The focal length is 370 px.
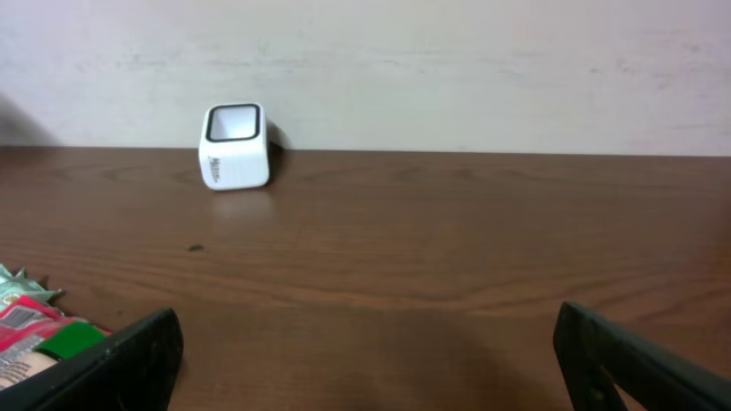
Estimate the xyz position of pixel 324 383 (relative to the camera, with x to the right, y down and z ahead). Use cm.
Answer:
(-2.6, 12.8, 26.3)

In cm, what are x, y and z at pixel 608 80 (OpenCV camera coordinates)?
(35.0, -17.5, 52.2)

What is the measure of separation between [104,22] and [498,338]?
67.2 centimetres

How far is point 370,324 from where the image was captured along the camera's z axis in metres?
0.31

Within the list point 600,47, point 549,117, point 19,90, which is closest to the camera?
point 600,47

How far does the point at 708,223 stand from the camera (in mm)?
419

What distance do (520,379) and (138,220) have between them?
0.44 meters

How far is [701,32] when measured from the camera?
481 millimetres

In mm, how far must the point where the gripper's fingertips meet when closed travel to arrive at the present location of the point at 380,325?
221

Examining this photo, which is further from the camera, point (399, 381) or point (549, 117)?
point (549, 117)

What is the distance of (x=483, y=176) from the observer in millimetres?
527

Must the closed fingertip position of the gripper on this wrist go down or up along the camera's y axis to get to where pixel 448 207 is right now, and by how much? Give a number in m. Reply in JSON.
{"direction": "up", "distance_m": 0.030}

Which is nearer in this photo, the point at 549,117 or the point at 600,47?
the point at 600,47

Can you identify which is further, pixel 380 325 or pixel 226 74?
pixel 226 74

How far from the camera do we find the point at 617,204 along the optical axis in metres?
0.46

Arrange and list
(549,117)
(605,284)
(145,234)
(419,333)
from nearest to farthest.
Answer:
1. (419,333)
2. (605,284)
3. (145,234)
4. (549,117)

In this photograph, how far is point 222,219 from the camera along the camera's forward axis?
1.463 ft

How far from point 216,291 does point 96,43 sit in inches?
19.03

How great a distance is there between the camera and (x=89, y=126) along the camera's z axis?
640 mm

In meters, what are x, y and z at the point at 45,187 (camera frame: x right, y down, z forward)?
(-0.459, -0.023, 0.531)

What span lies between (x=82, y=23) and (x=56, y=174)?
23.2 centimetres

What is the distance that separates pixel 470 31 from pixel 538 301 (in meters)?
0.37

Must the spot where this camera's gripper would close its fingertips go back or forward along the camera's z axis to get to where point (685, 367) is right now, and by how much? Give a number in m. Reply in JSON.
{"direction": "back", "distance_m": 0.033}

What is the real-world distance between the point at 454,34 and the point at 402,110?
0.13m

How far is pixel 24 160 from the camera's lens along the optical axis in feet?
2.02

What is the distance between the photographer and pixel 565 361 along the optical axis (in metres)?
0.09

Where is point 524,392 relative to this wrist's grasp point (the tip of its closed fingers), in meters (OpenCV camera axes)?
(0.112, 0.095, 0.158)
